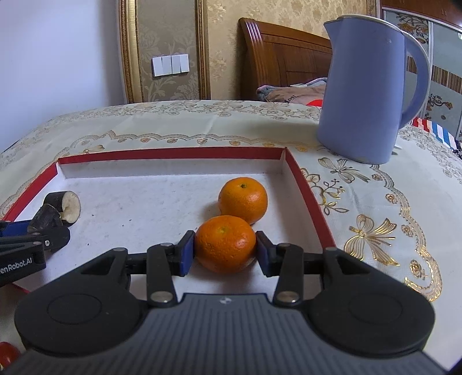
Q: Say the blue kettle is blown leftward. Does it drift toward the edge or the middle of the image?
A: the middle
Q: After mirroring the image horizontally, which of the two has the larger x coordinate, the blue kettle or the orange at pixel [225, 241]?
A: the orange
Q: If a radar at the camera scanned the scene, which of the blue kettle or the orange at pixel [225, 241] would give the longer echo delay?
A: the blue kettle
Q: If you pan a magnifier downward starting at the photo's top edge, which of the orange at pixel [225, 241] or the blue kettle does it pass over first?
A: the blue kettle
